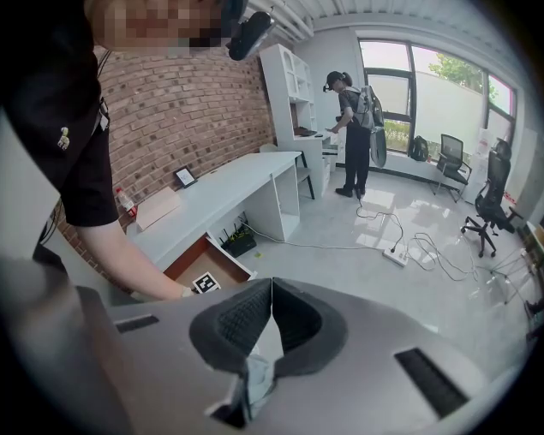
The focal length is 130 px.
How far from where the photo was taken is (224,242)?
1.297m

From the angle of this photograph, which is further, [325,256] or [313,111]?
[313,111]

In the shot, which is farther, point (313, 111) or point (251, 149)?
point (313, 111)

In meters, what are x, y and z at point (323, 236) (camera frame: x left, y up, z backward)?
(-0.528, -0.199, -1.271)

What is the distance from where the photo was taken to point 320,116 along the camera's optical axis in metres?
2.209

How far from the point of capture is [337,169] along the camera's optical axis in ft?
8.399

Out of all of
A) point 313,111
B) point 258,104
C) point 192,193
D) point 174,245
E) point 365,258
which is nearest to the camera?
point 174,245

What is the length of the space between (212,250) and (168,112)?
1.025 metres

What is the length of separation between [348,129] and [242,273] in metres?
1.866

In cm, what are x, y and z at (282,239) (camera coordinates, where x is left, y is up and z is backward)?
(-10.2, -21.8, -127.4)

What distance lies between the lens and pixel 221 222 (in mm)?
1198

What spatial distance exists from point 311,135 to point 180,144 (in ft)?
5.653

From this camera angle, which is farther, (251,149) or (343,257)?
(251,149)

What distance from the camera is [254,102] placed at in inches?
48.58

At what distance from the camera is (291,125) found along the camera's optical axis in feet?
4.662

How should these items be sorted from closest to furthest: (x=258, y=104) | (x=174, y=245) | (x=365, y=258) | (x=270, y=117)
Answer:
(x=174, y=245) < (x=365, y=258) < (x=258, y=104) < (x=270, y=117)

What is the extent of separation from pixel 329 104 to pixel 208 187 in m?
2.905

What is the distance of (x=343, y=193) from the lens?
5.857 feet

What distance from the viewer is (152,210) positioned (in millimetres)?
503

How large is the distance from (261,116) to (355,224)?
1735 mm

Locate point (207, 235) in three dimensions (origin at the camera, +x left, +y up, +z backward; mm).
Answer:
(300, -83, -565)

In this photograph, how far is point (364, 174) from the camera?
1531 mm

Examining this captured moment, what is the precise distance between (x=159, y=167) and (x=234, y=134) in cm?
78.9
